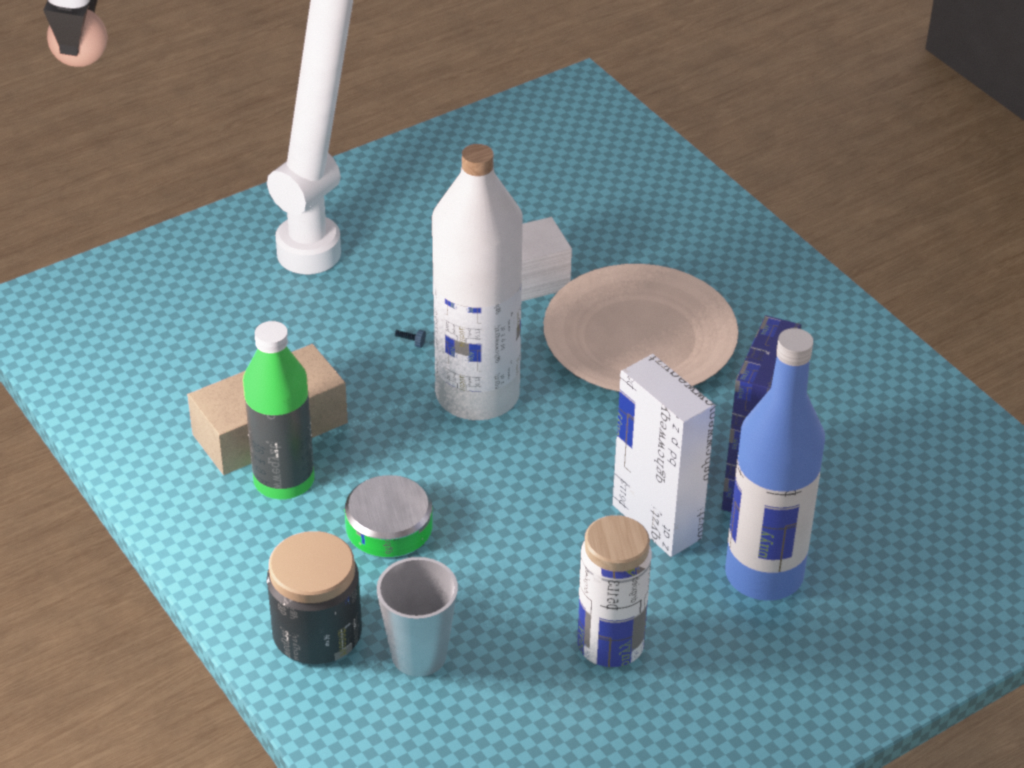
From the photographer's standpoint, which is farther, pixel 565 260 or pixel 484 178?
pixel 565 260

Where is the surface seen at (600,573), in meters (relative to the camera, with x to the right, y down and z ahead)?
(0.078, 0.167, 1.930)

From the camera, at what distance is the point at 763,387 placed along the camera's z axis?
2.036 metres

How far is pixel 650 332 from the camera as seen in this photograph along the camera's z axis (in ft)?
7.705

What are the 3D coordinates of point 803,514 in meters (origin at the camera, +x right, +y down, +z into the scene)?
(0.268, 0.120, 2.009)

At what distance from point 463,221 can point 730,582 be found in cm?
43.0

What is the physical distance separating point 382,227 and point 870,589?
2.390ft

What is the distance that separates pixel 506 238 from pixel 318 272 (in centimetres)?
37.7

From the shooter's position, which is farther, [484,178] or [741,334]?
[741,334]

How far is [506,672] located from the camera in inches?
79.26

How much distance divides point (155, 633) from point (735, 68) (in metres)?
1.555

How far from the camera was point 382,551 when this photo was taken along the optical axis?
2.103 metres

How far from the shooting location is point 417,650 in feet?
6.481

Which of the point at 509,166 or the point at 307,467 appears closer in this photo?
the point at 307,467

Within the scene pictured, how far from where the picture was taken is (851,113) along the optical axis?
3.738 metres

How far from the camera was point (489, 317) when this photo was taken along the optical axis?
2.159 m

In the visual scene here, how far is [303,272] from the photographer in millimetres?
2412
